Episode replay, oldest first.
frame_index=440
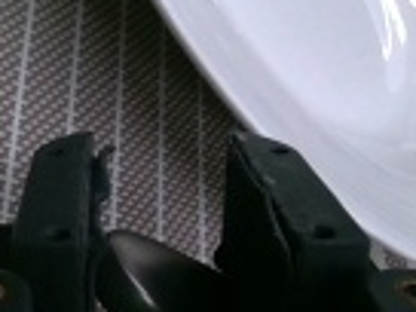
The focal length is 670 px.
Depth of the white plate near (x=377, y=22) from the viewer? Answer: Somewhere near 24.8 centimeters.
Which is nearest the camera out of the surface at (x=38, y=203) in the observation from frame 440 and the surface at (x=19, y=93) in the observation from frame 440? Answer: The surface at (x=38, y=203) in the observation from frame 440, by the look of it.
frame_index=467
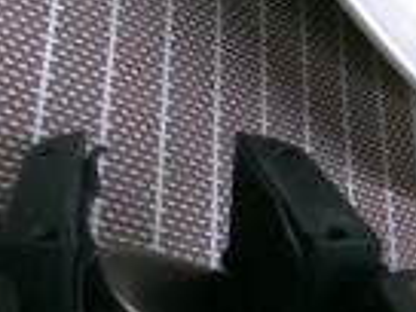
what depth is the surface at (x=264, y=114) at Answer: 14.8 centimeters.
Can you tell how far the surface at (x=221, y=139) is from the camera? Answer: Estimated at 13.8 centimeters.
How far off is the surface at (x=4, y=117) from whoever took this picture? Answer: The surface at (x=4, y=117) sits about 10.9 centimeters away.
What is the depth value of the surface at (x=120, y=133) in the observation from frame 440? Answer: 15.5 centimeters.
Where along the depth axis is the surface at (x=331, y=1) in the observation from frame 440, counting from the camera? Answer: I'd say 23.5 centimeters.
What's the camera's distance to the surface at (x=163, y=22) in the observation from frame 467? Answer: 13.9 centimeters.
